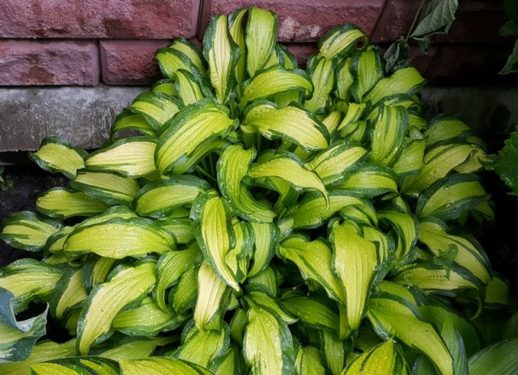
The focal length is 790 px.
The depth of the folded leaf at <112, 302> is 976 mm.
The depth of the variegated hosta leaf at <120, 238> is 1009 mm.
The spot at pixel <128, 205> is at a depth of 1076 mm.
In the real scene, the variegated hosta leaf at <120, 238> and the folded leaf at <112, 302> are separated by 84 mm, point to point.
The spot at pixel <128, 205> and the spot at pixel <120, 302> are 154 mm apart.
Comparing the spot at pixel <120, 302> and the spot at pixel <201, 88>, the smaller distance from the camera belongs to the spot at pixel <120, 302>.
